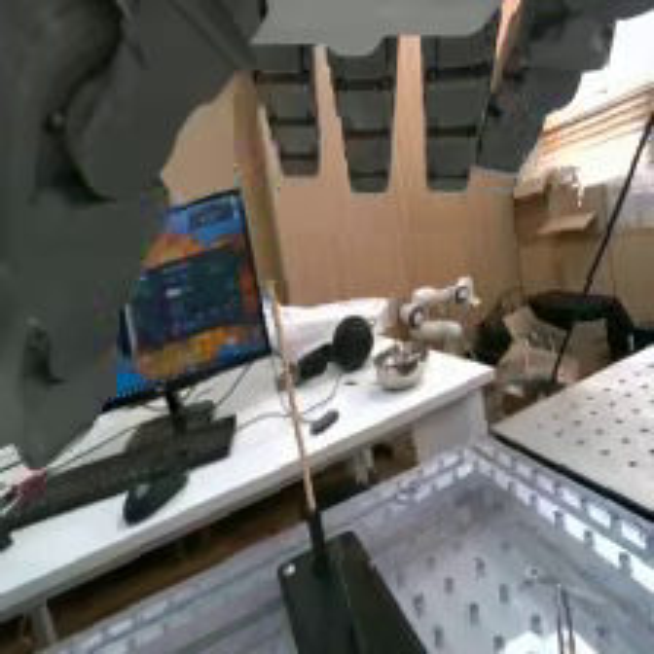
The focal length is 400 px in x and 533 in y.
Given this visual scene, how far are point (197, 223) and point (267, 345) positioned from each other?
0.284m

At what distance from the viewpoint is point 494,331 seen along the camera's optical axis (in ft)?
9.577

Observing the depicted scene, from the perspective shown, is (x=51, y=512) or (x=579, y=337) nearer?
(x=51, y=512)

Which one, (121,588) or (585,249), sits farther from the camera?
(585,249)

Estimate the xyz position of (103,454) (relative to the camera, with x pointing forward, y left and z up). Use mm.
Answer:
(949, 544, -232)

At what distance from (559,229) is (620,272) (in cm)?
41.7

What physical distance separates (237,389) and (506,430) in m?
0.834

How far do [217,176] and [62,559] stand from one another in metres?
2.256

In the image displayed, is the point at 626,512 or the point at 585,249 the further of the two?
the point at 585,249

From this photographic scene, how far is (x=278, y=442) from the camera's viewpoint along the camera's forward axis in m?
0.753

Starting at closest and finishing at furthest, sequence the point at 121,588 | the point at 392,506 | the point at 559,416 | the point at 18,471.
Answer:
the point at 392,506 < the point at 559,416 < the point at 18,471 < the point at 121,588

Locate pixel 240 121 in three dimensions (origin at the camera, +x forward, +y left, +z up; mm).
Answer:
(2618, 594, 1012)

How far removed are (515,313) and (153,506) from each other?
95.07 inches

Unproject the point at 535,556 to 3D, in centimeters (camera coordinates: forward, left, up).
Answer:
(28.1, -14.5, -12.3)

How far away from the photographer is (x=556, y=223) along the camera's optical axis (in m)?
2.768

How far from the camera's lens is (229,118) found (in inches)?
102.09

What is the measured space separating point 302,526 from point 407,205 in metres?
2.600

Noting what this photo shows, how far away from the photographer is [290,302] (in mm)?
2515

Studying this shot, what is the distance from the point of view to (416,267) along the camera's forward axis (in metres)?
2.847

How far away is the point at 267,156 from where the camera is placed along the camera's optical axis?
2.435 meters

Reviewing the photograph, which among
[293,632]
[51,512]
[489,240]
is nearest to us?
[293,632]

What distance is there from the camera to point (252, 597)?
1.051ft

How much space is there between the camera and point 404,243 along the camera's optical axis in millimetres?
2797
